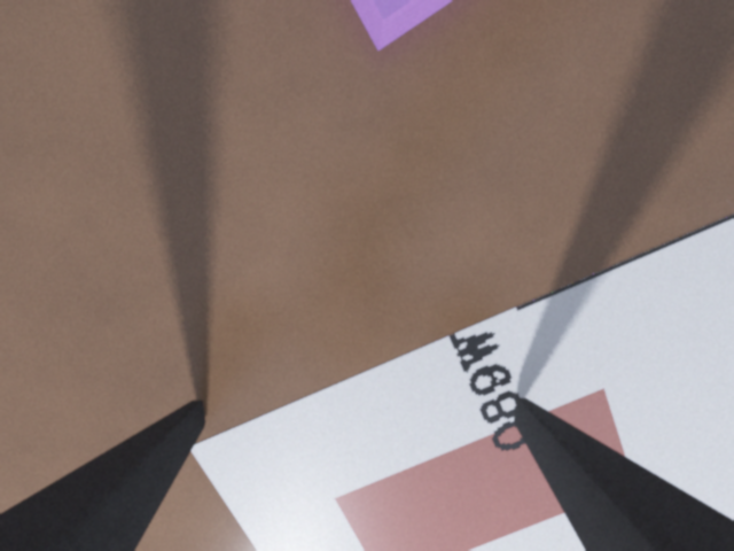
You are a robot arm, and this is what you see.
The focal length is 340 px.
[request] In your own frame, how far and which ways do you need to move to touch pixel (684, 93)?
[reply] Should be 9.2cm right, 9.7cm up and 0.7cm forward.
[request] image from the wrist: is it up or down to get on pixel (496, 131)
[reply] It has to go up to point at pixel (496, 131).
[request] How far the fingers are from pixel (578, 202)?
[reply] 9.3cm away.
